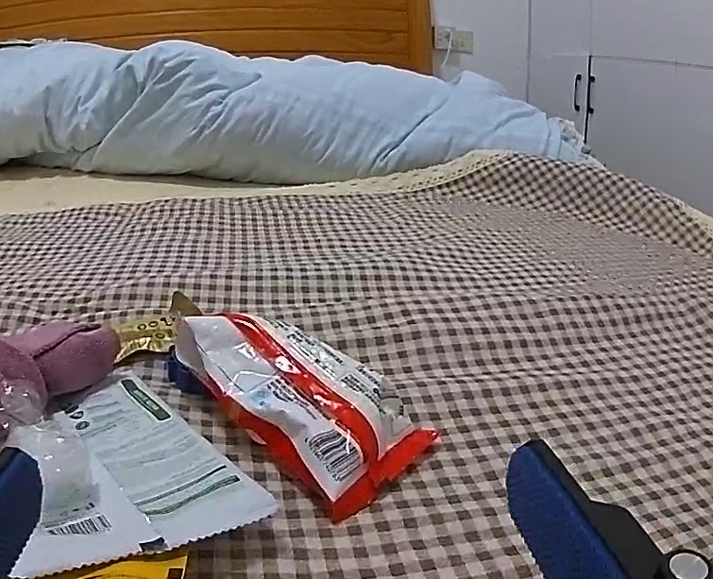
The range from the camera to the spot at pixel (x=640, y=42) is 143 cm.
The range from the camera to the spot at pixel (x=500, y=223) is 69 cm.
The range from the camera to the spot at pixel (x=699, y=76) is 122 cm.
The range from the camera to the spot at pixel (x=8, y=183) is 93 cm.
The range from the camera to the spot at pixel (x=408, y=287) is 49 cm.
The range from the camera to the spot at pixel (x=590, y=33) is 166 cm.
